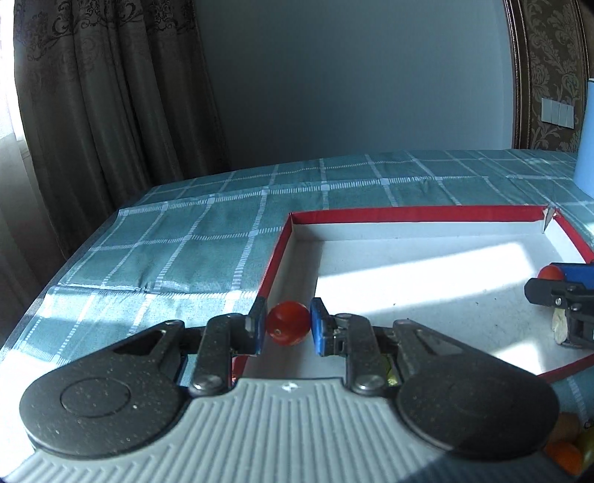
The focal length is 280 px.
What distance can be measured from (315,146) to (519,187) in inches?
34.16

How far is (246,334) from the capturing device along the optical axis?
10.3 cm

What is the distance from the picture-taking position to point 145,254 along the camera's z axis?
328 millimetres

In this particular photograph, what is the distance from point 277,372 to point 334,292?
8.6 cm

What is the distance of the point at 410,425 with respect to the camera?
0.043 m

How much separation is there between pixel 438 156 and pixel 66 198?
0.939 metres

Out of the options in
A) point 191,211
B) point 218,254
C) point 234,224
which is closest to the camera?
point 218,254

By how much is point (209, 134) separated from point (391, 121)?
2.544 ft

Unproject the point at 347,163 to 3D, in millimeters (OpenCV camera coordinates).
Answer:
(107, -133, 497)

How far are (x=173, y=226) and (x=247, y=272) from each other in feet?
0.589

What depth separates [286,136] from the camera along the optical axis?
3.668 feet

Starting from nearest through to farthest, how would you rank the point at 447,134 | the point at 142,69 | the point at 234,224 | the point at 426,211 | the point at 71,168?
the point at 426,211 < the point at 234,224 < the point at 71,168 < the point at 142,69 < the point at 447,134

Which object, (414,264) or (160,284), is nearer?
(414,264)

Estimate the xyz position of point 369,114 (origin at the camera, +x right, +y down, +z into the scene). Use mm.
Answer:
(304, -462, 958)

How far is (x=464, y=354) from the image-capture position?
0.205 ft

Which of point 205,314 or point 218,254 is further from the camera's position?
point 218,254

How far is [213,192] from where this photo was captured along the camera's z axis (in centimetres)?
47.8

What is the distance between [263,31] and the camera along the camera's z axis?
0.887 metres

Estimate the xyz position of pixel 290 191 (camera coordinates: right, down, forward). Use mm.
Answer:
(1, -66, 418)

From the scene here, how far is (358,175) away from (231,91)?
2.936 ft

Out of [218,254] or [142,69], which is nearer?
[218,254]

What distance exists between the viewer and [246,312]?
0.738 feet

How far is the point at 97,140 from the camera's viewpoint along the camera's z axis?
61.3cm
